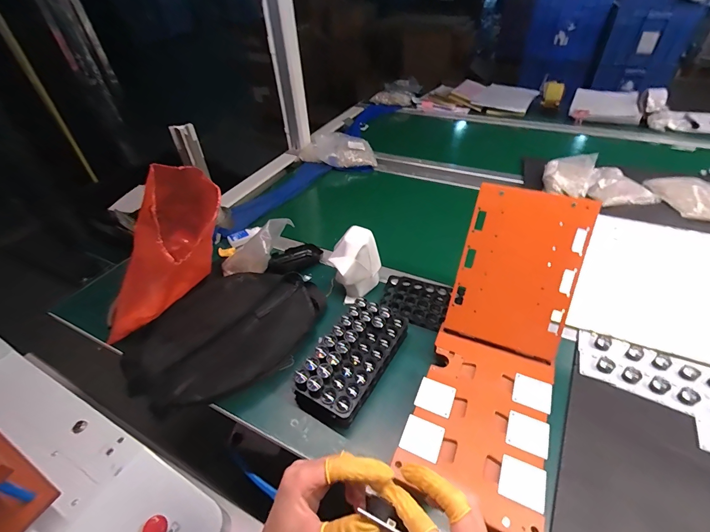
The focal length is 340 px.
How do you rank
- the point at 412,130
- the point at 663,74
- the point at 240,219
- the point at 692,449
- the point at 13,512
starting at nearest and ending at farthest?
the point at 13,512 → the point at 692,449 → the point at 240,219 → the point at 412,130 → the point at 663,74

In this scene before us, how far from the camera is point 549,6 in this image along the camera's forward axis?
2.03 metres

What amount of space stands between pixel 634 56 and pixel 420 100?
1.48 metres

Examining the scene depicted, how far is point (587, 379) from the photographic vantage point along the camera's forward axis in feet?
1.68

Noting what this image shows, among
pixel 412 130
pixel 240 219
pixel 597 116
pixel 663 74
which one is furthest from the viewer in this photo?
pixel 663 74

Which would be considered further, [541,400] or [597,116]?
[597,116]

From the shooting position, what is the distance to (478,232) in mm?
528

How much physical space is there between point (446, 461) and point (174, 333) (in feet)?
1.48

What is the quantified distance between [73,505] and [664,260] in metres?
1.06

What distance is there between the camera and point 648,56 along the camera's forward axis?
192.1cm

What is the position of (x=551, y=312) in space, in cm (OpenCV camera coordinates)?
(28.4, 6.7, 49.6)

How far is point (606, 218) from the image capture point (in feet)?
2.54

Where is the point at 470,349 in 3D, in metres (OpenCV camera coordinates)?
(0.178, 0.129, 0.530)

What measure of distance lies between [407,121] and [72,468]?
1568 mm

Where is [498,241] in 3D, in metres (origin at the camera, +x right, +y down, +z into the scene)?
(0.216, -0.037, 0.519)

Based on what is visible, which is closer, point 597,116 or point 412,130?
point 597,116

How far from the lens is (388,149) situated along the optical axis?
1617mm

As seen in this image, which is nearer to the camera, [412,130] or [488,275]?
[488,275]

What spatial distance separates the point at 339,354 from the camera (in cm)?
51.9

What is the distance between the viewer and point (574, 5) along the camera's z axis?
1.95m

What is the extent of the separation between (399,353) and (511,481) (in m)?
0.23

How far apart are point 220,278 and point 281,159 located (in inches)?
24.04

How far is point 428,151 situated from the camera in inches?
70.12
